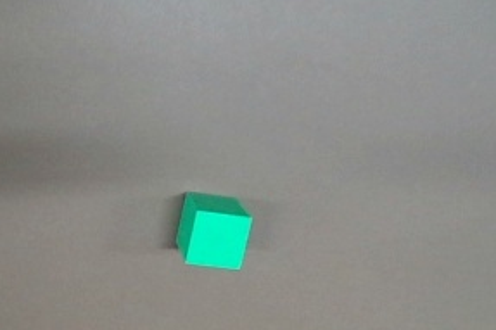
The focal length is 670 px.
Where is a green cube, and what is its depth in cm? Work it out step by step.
Pixel: (213, 232)
Opposite edges: (208, 266), (219, 196)
Apparent size = sqrt((219 - 208)^2 + (266 - 196)^2) = 71 px
True size: about 4.4 cm
Depth = focal length * true size / apparent size = 670 * 4.4 / 71 = 41.5 cm
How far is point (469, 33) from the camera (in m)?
0.425
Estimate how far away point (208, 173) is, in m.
0.425
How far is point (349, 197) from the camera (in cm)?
44.4
